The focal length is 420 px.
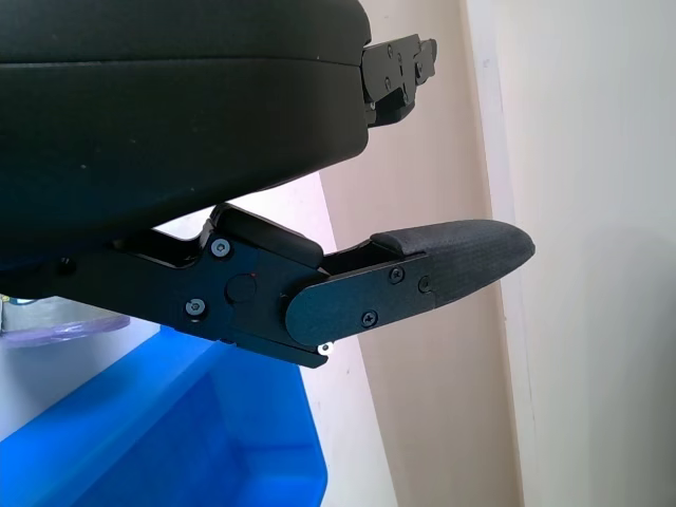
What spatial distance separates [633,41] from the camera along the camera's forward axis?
491mm

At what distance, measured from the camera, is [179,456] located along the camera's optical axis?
273 mm

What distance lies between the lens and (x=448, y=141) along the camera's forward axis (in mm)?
572

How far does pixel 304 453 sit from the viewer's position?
0.311m

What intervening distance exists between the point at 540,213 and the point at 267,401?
0.471 meters

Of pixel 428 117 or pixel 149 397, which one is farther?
pixel 428 117

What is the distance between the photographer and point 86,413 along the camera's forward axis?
0.574ft

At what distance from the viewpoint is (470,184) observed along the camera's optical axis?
585 mm

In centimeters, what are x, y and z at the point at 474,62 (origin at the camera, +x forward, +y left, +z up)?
(53.1, -17.7, 24.1)

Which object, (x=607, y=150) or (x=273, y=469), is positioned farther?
(x=607, y=150)

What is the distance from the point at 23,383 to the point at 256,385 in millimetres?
147

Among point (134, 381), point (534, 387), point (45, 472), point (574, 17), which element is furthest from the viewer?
point (534, 387)

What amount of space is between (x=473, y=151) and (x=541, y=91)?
11.0cm

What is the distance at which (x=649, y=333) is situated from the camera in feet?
2.006

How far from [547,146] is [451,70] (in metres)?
0.165

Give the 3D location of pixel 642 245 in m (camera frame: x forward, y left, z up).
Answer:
(0.569, -0.424, 0.005)

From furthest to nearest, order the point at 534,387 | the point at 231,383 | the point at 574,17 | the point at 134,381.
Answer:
1. the point at 534,387
2. the point at 574,17
3. the point at 231,383
4. the point at 134,381

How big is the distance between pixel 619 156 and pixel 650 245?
135mm

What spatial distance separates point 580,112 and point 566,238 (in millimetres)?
172

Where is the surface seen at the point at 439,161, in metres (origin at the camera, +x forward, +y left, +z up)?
(0.584, -0.145, 0.125)

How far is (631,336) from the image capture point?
2.032ft

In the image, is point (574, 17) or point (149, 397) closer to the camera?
point (149, 397)

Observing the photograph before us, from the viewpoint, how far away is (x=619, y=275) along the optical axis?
23.28 inches
